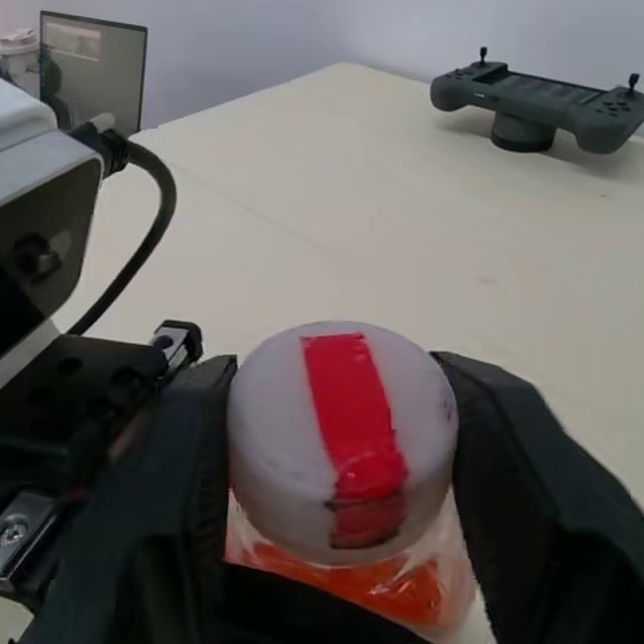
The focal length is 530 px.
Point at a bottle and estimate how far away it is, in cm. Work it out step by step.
Pixel: (342, 409)
Opposite edges: (232, 475), (450, 479)
Span in pixels = sqrt((450 - 232)^2 + (479 - 475)^2) = 218 px
Physical span ≈ 3.3 cm
Distance from the camera = focal length * physical span / span in pixels = 530 * 3.3 / 218 = 8.0 cm
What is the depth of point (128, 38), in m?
0.908
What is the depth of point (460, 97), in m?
0.573
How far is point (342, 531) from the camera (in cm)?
7.7
